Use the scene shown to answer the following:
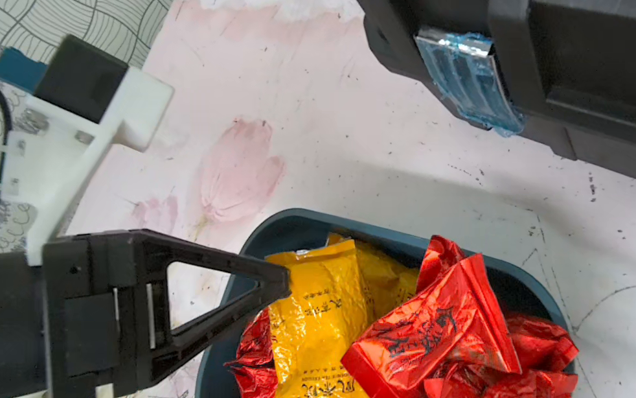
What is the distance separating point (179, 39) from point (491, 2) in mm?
530

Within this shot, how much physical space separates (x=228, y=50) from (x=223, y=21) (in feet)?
0.147

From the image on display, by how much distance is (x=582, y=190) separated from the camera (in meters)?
0.262

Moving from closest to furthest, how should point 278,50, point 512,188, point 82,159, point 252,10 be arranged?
point 82,159 < point 512,188 < point 278,50 < point 252,10

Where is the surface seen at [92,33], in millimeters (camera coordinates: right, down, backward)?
(-273, -197, -654)

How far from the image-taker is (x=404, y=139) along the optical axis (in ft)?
1.199

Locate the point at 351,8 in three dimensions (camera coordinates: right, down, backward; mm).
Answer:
(38, -180, -448)

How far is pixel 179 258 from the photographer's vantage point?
0.232 metres

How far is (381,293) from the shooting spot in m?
0.291

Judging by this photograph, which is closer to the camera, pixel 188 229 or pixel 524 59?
pixel 524 59

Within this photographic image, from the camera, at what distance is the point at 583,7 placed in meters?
0.131

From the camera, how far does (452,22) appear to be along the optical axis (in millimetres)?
191

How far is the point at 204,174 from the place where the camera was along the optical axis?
1.684 ft

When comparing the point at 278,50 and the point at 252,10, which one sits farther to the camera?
the point at 252,10

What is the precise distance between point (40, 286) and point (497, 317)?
19.6cm

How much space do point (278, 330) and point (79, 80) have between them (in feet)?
0.511

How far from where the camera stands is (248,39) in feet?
1.748

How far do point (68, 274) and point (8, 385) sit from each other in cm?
4.8

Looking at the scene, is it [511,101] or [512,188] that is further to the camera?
[512,188]

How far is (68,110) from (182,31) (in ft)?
1.418

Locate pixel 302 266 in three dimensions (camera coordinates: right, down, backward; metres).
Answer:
(-0.006, 0.040, -0.288)

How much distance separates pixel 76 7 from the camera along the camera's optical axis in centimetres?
63.5

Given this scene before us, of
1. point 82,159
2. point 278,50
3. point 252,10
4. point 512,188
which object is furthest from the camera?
point 252,10
